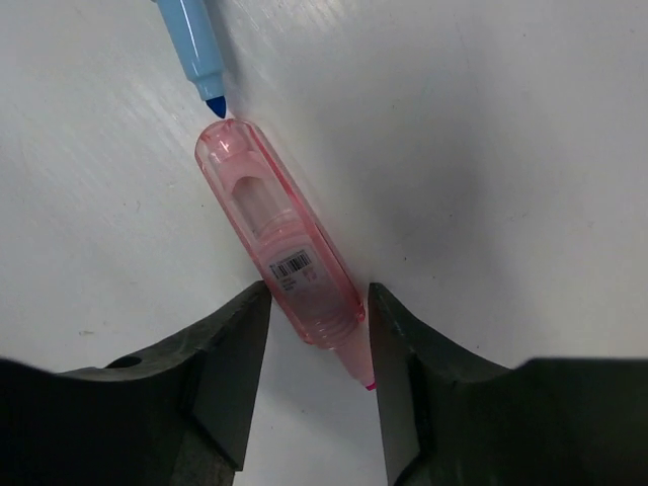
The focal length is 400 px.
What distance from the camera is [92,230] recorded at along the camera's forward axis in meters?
0.144

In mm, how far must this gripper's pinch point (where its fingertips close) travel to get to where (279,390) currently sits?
58

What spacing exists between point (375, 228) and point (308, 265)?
1.06 inches

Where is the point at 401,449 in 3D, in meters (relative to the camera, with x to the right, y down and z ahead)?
(0.012, 0.038, 0.071)

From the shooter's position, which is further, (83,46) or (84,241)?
(84,241)

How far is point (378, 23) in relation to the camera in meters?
0.111

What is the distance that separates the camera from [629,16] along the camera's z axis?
0.107m

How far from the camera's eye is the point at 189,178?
13.4cm

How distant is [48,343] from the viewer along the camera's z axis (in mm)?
171

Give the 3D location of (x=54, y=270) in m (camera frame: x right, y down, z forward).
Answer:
(-0.109, 0.012, 0.153)

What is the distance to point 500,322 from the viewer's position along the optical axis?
0.155 meters

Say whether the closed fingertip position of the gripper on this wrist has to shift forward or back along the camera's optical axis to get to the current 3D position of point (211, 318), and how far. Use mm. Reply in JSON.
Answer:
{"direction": "back", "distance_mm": 45}

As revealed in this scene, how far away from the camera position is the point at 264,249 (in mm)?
130

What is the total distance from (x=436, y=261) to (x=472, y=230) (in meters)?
0.017

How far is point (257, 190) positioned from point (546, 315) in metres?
0.118

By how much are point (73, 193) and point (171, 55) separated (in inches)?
2.44

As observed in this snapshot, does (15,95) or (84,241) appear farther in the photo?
(84,241)

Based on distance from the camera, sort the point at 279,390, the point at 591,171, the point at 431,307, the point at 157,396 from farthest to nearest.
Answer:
1. the point at 279,390
2. the point at 431,307
3. the point at 591,171
4. the point at 157,396

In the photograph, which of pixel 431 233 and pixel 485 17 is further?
pixel 431 233

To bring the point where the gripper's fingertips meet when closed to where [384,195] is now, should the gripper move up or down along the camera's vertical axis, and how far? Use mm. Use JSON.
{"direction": "up", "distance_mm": 34}

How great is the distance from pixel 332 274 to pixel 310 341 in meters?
0.030

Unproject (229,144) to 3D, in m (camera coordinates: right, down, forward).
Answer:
(-0.032, -0.029, 0.121)

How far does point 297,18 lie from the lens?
11.1cm

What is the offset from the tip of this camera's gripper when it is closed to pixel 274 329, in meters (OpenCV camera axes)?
(-0.018, 0.017, 0.011)

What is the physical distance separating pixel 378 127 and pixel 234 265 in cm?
7.2

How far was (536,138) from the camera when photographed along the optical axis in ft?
0.403

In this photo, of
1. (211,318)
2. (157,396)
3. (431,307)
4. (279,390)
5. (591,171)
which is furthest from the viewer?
(279,390)
